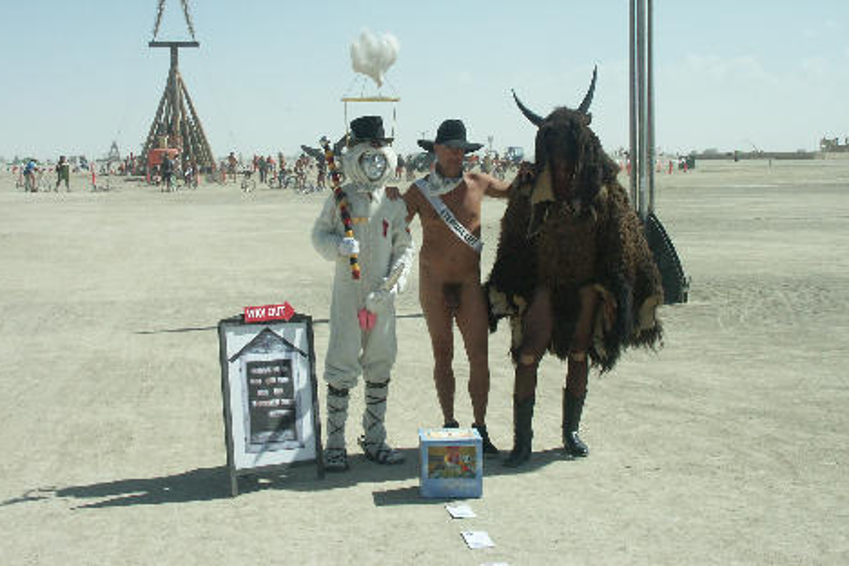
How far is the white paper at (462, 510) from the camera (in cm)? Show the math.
Opposite edges: (446, 511), (474, 511)
Real span ≈ 13.0 cm
Span in pixels = 474 - 446 = 28 px
Focal length ≈ 1260 px
Depth = focal length * real span / span in pixels = 1260 * 13.0 / 28 = 585.0 cm
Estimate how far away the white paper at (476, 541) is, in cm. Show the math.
Opposite edges: (462, 540), (493, 540)
Real span ≈ 12.9 cm
Span in pixels = 493 - 462 = 31 px
Depth = focal length * real span / span in pixels = 1260 * 12.9 / 31 = 524.3 cm
